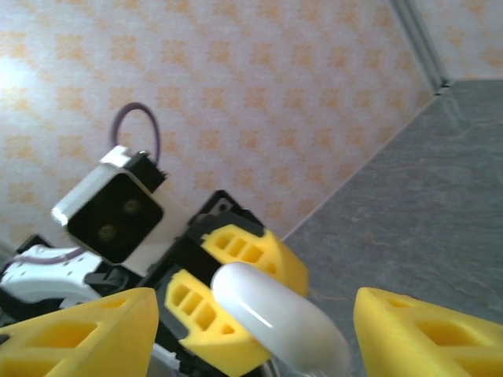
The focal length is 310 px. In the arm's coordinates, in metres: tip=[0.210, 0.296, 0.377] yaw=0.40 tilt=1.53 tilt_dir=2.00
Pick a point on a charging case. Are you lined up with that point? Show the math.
Charging case: pixel (279, 318)
Going straight down, the gripper lands at: (296, 337)
Offset right in the picture ≈ -0.003 m
Offset up in the picture ≈ 0.007 m
Picture right, in the arm's axes = (cos(yaw), sin(yaw)) = (cos(0.40), sin(0.40)) = (0.921, 0.389)
Picture up, in the arm's axes = (-sin(yaw), cos(yaw)) = (-0.389, 0.921)
Move = offset right · picture right + offset up · picture up = -0.003 · (0.921, 0.389) + 0.007 · (-0.389, 0.921) = (-0.005, 0.005) m
Target = tip + move = (0.210, 0.296) + (-0.005, 0.005) = (0.205, 0.301) m
Distance to move = √((-0.005)² + 0.005²) = 0.007 m
Lined up (within 0.02 m)? 0.007 < 0.02, so yes
